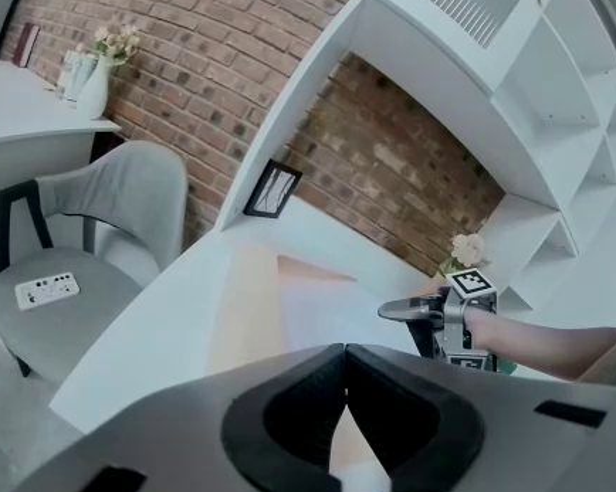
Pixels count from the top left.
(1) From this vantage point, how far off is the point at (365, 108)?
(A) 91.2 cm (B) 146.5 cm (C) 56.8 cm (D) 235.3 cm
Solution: (C) 56.8 cm
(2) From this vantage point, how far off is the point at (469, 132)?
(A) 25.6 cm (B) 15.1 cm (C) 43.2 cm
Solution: (C) 43.2 cm
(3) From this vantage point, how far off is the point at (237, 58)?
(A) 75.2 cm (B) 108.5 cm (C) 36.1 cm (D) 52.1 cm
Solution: (D) 52.1 cm
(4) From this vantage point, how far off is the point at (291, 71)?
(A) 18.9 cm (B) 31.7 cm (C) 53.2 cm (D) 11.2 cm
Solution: (C) 53.2 cm
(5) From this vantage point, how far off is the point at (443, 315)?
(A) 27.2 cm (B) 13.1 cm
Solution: (A) 27.2 cm
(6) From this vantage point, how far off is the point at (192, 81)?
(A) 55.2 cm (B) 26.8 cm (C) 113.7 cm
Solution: (A) 55.2 cm
